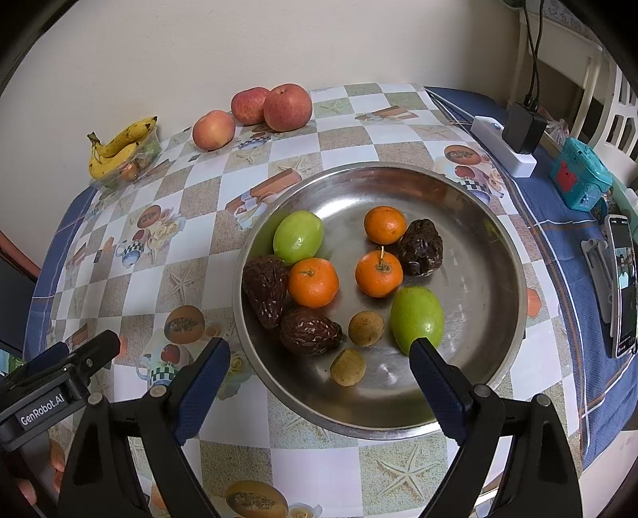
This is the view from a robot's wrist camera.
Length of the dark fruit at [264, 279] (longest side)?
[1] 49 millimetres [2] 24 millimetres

[1] 49 millimetres

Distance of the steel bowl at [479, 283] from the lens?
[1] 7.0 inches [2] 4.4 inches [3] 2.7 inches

[1] 7.0 inches

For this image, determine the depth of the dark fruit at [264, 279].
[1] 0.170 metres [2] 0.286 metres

[1] 0.170 metres

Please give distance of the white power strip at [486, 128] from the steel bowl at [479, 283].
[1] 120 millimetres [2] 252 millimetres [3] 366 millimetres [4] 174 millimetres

[2] 252 millimetres

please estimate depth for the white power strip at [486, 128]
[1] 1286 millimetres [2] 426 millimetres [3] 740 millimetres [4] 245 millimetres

[4] 245 millimetres

